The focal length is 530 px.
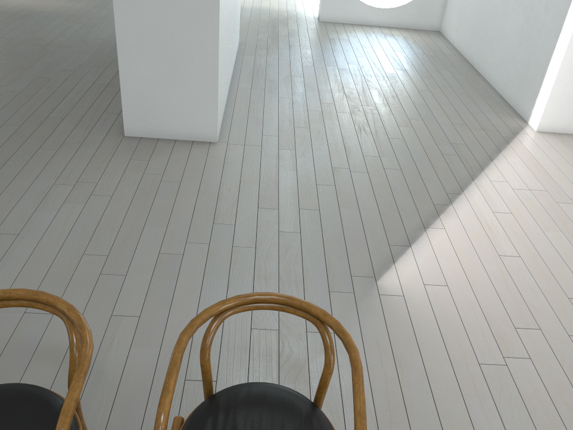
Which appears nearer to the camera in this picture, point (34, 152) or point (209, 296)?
point (209, 296)

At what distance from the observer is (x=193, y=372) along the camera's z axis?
2267 millimetres

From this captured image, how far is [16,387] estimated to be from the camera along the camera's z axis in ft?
5.16

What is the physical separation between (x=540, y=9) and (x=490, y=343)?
3.59 metres

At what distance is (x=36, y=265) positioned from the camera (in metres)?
2.73

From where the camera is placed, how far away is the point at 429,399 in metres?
2.25

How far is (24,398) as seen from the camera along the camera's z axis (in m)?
1.54

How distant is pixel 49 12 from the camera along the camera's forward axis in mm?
6604

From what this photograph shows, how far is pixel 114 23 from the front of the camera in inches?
254

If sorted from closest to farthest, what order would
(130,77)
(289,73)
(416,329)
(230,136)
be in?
(416,329) < (130,77) < (230,136) < (289,73)

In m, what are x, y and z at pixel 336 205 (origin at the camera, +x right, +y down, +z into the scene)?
(0.32, -0.06, 3.44)

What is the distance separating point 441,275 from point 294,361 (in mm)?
1050

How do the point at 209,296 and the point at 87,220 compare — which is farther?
the point at 87,220

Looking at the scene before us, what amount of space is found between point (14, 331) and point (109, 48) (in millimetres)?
4084

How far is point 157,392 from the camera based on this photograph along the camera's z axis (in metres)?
2.17

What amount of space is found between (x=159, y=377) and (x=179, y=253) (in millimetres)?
821

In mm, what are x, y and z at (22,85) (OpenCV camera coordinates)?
(-2328, -1142, 4628)

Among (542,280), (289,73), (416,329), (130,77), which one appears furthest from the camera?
(289,73)

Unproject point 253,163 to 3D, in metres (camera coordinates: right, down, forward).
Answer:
(-0.24, -0.38, 3.82)

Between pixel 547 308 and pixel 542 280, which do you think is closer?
pixel 547 308

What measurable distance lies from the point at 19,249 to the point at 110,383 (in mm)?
1071

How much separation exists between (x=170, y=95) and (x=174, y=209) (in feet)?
3.35

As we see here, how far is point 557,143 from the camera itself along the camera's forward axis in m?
4.56
